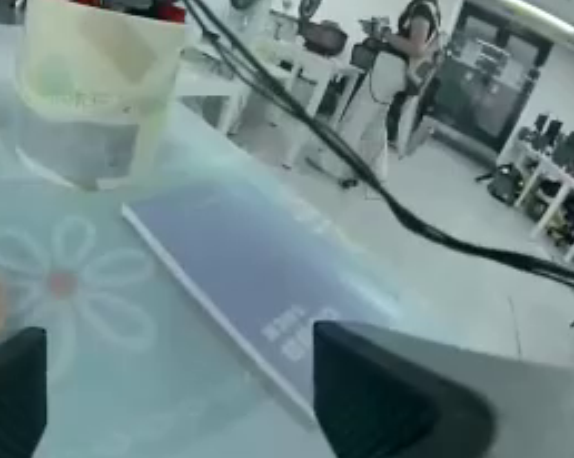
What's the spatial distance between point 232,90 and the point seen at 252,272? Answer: About 39.8 in apart.
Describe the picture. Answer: A gripper is over a pale blue-green surface with a flower design, a bluish-purple book and a pale yellow container, with a person and white tables in the room behind.
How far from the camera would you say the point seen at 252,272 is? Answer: Roughly 12.6 in.
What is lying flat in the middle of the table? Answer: A bluish-purple book or notebook
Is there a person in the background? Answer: Yes, someone is standing near the top of the picture.
